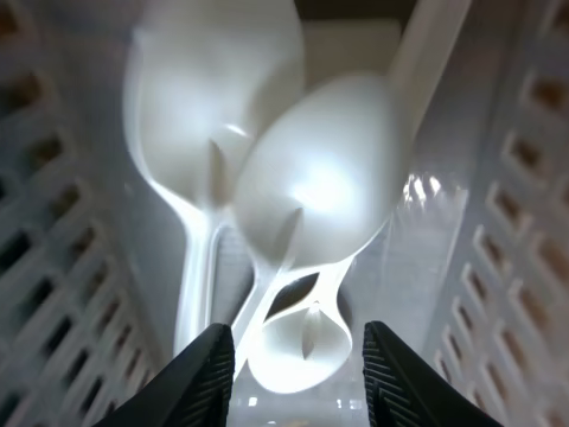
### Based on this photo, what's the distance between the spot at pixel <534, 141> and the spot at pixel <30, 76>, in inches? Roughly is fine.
About 4 inches

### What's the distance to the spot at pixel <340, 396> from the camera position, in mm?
About 166 millimeters

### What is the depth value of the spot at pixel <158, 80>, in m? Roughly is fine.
About 0.09 meters

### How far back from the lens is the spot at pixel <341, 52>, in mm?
About 87 millimeters

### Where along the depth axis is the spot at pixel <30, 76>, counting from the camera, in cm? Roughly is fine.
About 8 centimeters

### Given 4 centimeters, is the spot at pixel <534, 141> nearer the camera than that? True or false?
False

